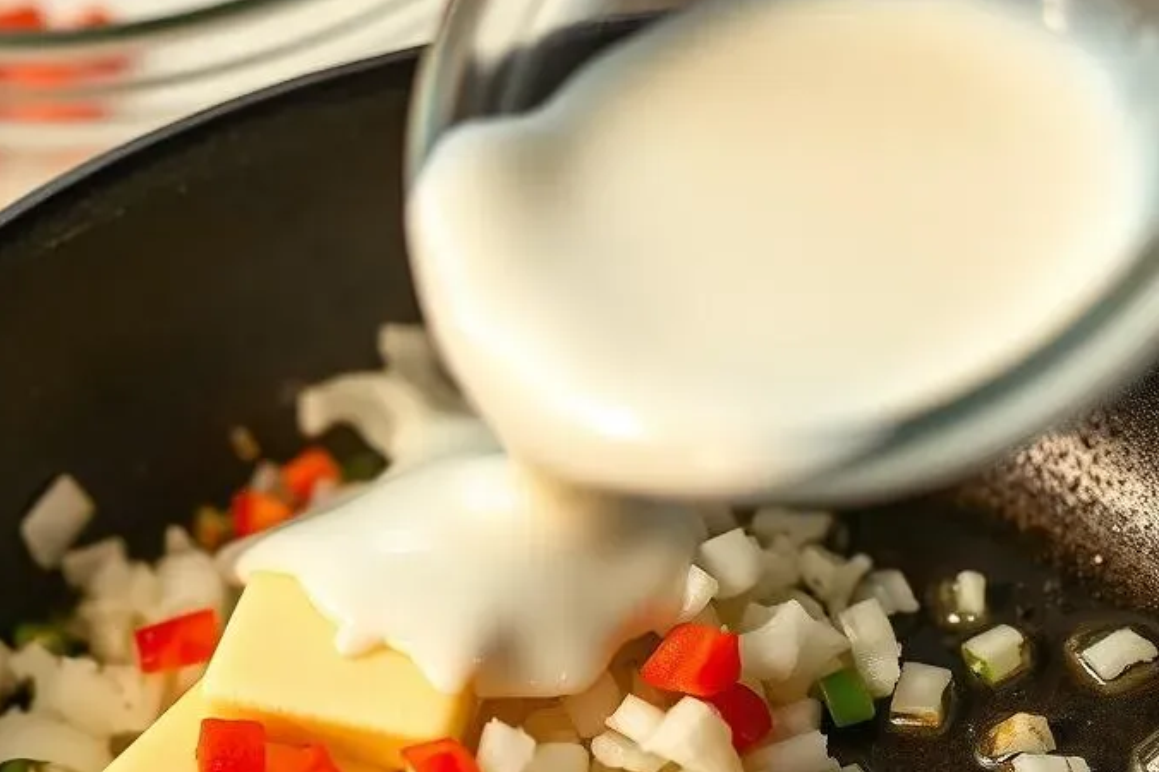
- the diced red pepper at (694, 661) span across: 13 millimeters
